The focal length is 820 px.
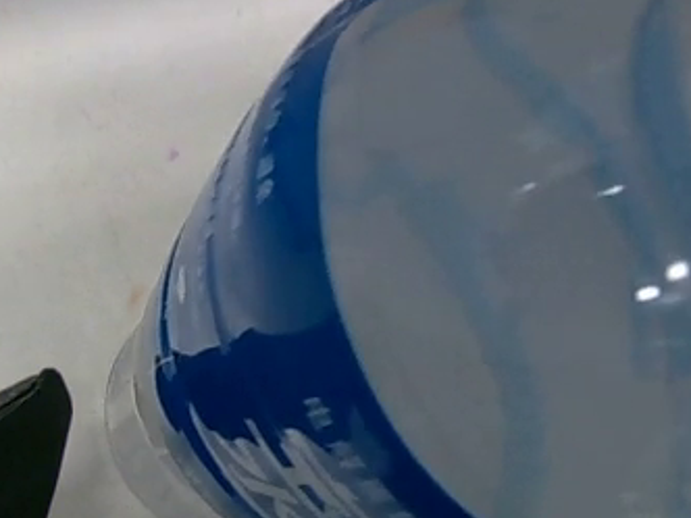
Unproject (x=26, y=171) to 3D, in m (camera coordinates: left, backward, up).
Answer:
(0.083, -0.210, 0.022)

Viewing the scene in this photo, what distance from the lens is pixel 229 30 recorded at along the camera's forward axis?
24.1cm

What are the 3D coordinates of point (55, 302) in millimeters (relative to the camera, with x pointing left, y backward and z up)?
(73, -204, -11)

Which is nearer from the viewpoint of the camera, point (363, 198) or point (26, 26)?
point (363, 198)

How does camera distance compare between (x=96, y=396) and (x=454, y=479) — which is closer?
(x=454, y=479)

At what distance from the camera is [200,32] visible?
0.238 meters

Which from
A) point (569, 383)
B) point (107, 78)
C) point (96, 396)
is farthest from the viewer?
point (107, 78)

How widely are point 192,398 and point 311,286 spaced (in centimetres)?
3.4

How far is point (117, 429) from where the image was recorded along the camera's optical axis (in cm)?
19.5

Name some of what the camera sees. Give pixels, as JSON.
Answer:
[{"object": "small water bottle", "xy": [496, 277]}]

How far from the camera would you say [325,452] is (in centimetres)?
6.4

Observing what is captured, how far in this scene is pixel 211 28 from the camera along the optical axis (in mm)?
239

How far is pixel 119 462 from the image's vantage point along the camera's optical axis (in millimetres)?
196

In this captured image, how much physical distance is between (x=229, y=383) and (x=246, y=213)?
0.018 meters

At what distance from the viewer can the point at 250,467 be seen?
0.261ft

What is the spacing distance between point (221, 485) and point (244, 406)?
2.1 centimetres

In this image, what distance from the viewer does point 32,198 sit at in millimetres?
209
